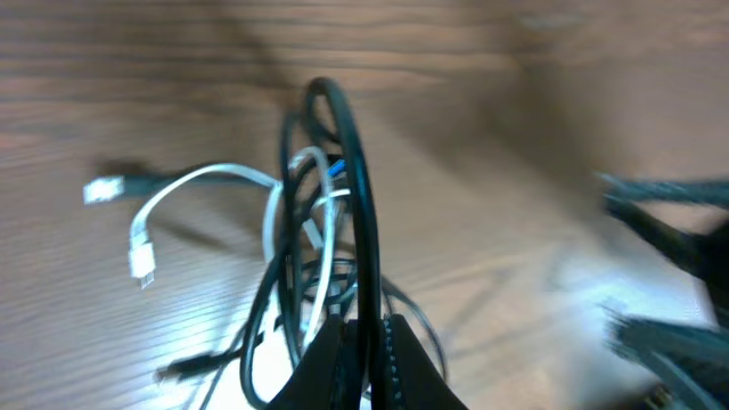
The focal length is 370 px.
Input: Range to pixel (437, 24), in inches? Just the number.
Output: 12.5
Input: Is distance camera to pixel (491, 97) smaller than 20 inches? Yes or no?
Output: Yes.
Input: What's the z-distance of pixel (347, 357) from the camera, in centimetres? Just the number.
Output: 7.8
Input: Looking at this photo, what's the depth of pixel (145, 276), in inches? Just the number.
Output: 9.1
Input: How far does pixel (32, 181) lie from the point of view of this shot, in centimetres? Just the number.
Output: 21.0
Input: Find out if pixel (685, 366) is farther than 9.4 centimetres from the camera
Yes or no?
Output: Yes.
